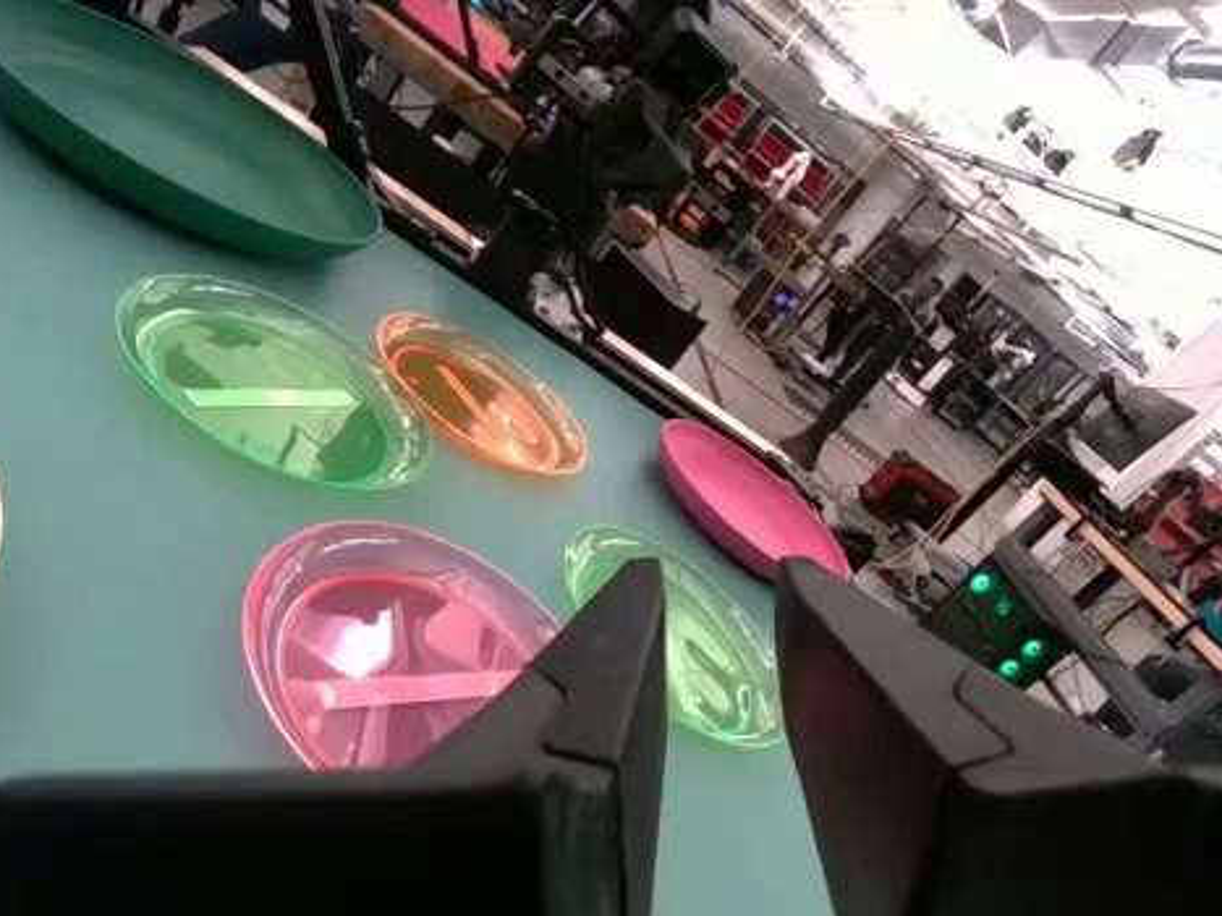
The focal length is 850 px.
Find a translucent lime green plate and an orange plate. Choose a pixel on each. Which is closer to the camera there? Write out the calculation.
Translucent lime green plate: at (257, 370), depth ≈ 42.7 cm
Orange plate: at (495, 409), depth ≈ 56.6 cm
Compare the depths: 42.7 < 56.6
Answer: translucent lime green plate
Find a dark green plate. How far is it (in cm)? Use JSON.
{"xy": [134, 113], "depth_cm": 56.9}
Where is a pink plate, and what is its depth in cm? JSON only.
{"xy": [733, 522], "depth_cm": 67.9}
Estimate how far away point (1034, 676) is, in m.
3.437
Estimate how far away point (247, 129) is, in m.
0.637
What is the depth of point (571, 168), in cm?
69.0
